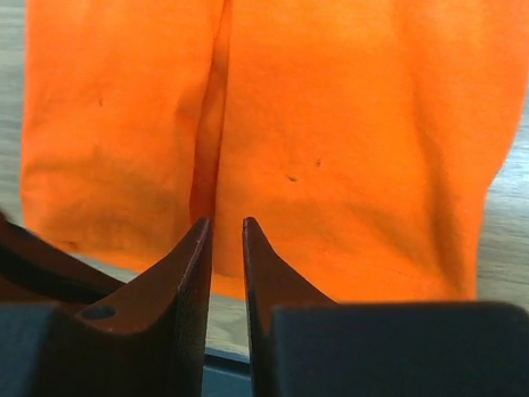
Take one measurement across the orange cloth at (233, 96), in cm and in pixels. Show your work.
Actual size ~ 21.8 cm
Opposite edges: (26, 96), (523, 96)
Apparent size = 523 - 26 = 497 px
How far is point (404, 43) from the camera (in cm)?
16.8
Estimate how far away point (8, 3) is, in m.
0.214
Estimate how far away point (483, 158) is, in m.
0.167
